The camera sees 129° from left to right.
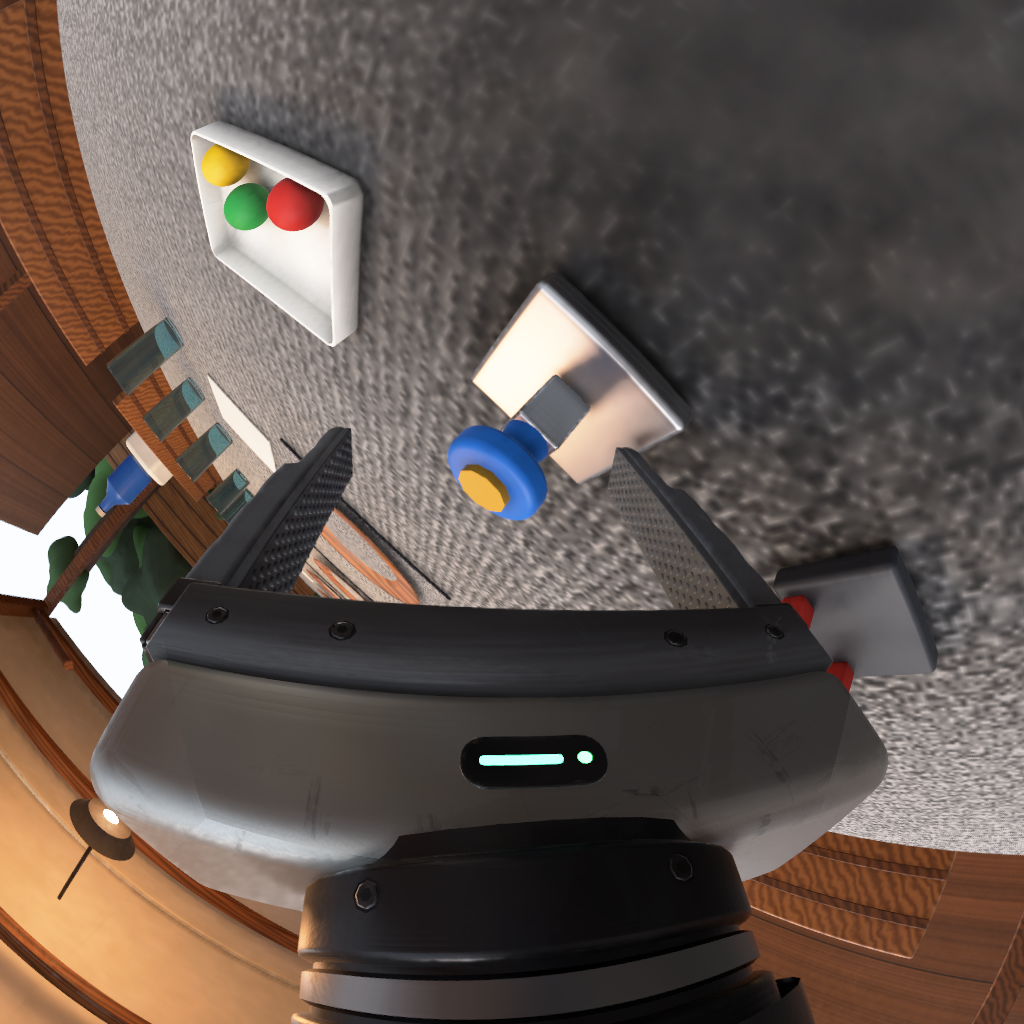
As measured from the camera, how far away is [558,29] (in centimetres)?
9.1

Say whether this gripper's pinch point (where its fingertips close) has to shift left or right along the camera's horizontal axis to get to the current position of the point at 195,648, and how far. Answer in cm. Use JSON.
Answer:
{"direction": "left", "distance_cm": 3.9}

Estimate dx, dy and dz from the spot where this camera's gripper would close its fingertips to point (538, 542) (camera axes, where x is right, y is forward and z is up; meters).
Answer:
(0.036, 0.180, -0.050)

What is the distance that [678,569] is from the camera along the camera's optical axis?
0.460ft

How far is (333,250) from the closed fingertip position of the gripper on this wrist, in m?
0.15

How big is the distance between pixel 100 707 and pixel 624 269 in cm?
588.4

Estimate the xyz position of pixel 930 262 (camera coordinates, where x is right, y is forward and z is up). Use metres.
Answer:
(0.131, 0.082, 0.078)

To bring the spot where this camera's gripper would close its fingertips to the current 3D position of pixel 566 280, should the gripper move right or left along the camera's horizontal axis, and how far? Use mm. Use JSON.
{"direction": "right", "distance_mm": 36}

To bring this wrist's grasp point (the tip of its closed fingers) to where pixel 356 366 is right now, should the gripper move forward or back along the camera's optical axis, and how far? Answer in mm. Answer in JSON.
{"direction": "forward", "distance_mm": 143}

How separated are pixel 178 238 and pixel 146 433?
2364 mm

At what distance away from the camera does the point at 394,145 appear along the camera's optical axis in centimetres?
16.5

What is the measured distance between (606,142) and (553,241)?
0.05 meters

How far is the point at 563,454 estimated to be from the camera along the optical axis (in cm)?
24.7

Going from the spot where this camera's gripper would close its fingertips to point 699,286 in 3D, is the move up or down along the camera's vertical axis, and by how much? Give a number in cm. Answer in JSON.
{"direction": "up", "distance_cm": 6.2}

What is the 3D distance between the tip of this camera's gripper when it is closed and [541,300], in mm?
76

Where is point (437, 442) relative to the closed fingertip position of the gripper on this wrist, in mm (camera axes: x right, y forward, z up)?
(-48, 156, 33)

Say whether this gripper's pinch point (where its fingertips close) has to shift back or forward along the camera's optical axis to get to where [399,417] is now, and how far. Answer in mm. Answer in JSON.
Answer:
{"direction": "forward", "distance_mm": 164}

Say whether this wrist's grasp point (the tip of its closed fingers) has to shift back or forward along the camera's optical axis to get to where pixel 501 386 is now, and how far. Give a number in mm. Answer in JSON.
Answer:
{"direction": "forward", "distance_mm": 28}

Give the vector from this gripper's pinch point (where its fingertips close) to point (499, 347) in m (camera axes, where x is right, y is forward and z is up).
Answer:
(0.007, 0.007, 0.057)

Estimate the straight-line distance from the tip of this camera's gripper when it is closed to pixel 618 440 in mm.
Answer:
65
